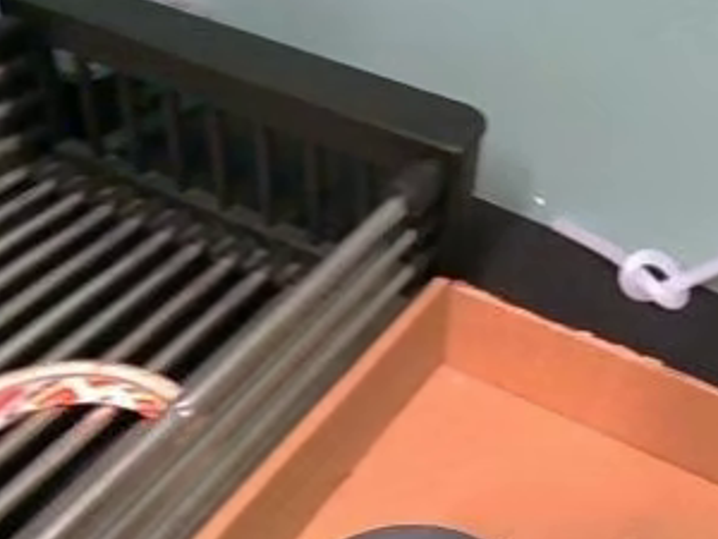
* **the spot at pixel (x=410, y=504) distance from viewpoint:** 31 cm
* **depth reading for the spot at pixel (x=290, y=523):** 29 cm
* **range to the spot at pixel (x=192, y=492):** 25 cm
